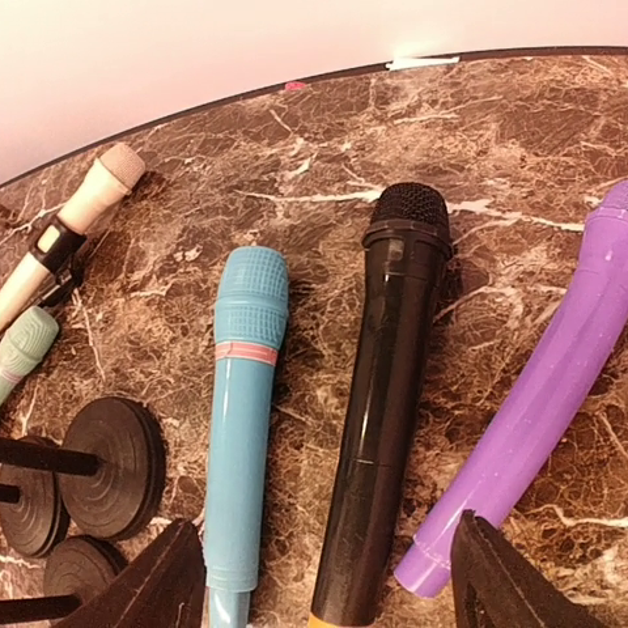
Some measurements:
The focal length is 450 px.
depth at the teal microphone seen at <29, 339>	13.6 in
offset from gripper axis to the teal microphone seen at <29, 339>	Left by 10.7 in and down by 3.2 in
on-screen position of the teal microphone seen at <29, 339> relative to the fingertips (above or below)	Above
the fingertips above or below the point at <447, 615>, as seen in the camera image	Above
